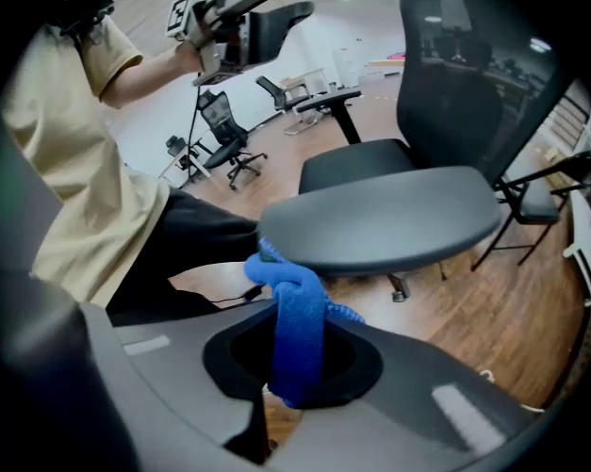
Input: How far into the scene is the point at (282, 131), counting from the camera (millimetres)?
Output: 2150 millimetres
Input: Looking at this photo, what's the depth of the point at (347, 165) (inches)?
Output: 17.8 inches
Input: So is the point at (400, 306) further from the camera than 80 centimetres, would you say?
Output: no
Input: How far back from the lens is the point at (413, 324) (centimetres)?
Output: 47.4 centimetres
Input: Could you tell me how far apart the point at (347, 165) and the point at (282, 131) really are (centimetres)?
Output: 237.1 centimetres
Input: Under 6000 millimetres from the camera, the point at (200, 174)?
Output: yes
